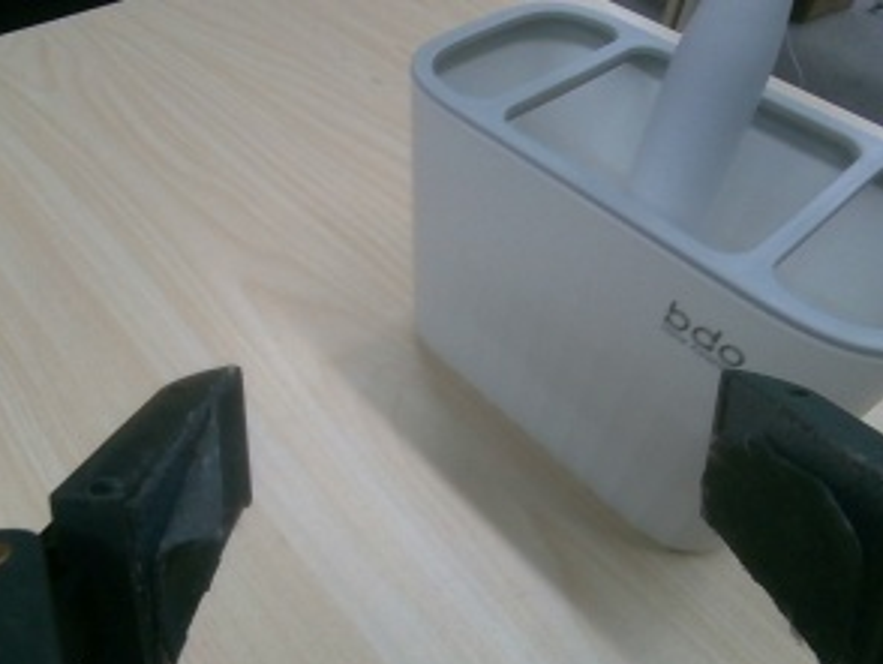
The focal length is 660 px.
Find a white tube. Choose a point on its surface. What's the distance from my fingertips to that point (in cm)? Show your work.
Where the fingertips would meet: pixel (468, 398), depth ≈ 11.2 cm
White tube: pixel (728, 49), depth ≈ 14.5 cm
Forward = object depth - fingertip depth = 14.5 - 11.2 = 3.3 cm
Right of the fingertips ≈ 6.1 cm
Down from the fingertips ≈ -7.6 cm
Straight-line distance = sqrt(forward^2 + right^2 + down^2) = sqrt(3.3^2 + 6.1^2 + (-7.6)^2) = 10.3 cm
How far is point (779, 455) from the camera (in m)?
0.083
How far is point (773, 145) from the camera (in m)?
0.183
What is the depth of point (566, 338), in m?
0.185
